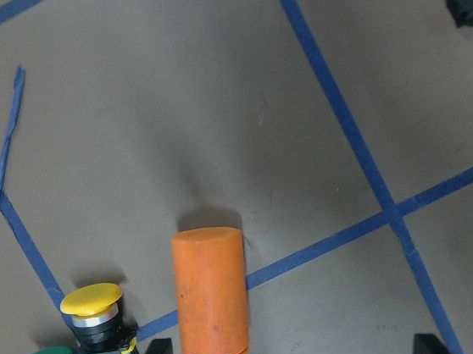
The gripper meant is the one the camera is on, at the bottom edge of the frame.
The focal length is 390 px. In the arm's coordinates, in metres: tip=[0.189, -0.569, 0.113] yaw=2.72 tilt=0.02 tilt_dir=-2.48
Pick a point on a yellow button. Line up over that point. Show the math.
Yellow button: pixel (88, 301)
Where the gripper would land: (276, 266)
Offset right in the image ~ -0.130 m
Offset up in the image ~ -0.016 m
Image right, in the arm's axes = (cos(yaw), sin(yaw)) = (cos(2.72), sin(2.72)) = (-0.912, 0.409)
Image up, in the arm's axes = (-sin(yaw), cos(yaw)) = (-0.409, -0.912)
Move = offset right * image right + offset up * image up = -0.130 * (-0.912, 0.409) + (-0.016) * (-0.409, -0.912) = (0.125, -0.039) m
Goal = tip + move = (0.189, -0.569) + (0.125, -0.039) = (0.314, -0.608) m
Length of the move = sqrt(0.125**2 + (-0.039)**2) = 0.131 m
Lined up to begin with (within 0.02 m)? 0.131 >= 0.02, so no
